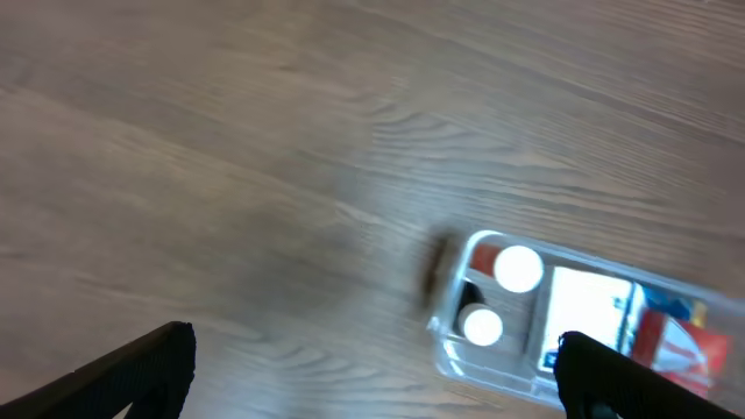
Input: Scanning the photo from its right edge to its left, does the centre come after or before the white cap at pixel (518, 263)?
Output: After.
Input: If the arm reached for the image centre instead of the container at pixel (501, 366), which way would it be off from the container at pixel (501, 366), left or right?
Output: Left.
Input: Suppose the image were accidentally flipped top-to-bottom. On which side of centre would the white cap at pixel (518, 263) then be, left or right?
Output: Right.
